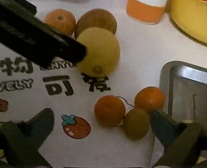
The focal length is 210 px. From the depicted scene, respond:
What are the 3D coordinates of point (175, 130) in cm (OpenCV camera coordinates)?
(3.6, 2.4, 9.7)

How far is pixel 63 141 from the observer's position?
0.589ft

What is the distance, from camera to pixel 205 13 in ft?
1.102

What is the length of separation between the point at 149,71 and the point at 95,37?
10.3 centimetres

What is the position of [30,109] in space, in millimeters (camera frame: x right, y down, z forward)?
(-72, 27, 195)

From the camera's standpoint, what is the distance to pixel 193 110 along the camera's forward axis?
0.806 ft

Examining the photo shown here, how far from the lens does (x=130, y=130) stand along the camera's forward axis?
0.189 m

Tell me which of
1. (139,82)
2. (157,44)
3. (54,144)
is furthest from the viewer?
(157,44)

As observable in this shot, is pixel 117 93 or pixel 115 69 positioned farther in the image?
pixel 115 69

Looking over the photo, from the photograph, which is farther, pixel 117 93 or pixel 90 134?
pixel 117 93

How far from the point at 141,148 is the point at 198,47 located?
0.942ft

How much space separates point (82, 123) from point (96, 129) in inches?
0.57

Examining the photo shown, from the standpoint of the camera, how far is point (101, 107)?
19.5cm

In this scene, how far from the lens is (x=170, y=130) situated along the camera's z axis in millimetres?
101

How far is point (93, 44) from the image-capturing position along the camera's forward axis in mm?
223

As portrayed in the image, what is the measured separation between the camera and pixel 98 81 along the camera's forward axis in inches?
9.83

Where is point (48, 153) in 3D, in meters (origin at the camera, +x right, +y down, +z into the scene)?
(-0.047, 0.061, 0.166)

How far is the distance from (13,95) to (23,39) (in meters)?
0.106

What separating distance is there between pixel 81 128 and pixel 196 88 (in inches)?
7.16

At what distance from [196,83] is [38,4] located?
0.305 meters

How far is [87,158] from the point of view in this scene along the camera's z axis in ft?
0.566

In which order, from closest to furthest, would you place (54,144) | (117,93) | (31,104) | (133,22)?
(54,144) → (31,104) → (117,93) → (133,22)

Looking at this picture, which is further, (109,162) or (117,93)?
(117,93)
